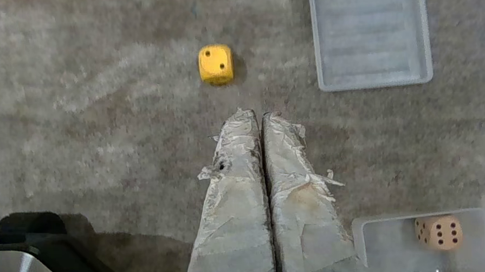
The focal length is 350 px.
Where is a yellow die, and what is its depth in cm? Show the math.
Location: (214, 54)
Edges: (214, 44), (217, 84)
Apparent size = sqrt((217 - 214)^2 + (84 - 44)^2) = 40 px
True size ≈ 6.4 cm
Distance = focal length * true size / apparent size = 350 * 6.4 / 40 = 56.0 cm
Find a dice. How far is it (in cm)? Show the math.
Location: (438, 230)
Edges: (437, 216), (440, 250)
Apparent size = sqrt((440 - 437)^2 + (250 - 216)^2) = 34 px
True size ≈ 5.0 cm
Distance = focal length * true size / apparent size = 350 * 5.0 / 34 = 51.5 cm
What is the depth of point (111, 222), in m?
0.595
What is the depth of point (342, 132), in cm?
57.9
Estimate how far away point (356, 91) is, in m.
0.581
